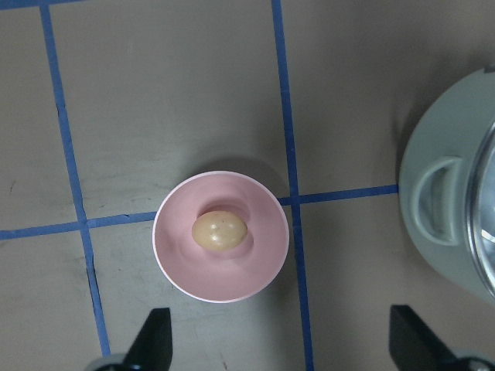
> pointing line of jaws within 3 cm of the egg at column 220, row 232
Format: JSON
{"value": false}
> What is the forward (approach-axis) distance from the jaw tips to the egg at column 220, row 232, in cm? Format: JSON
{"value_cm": 20.0}
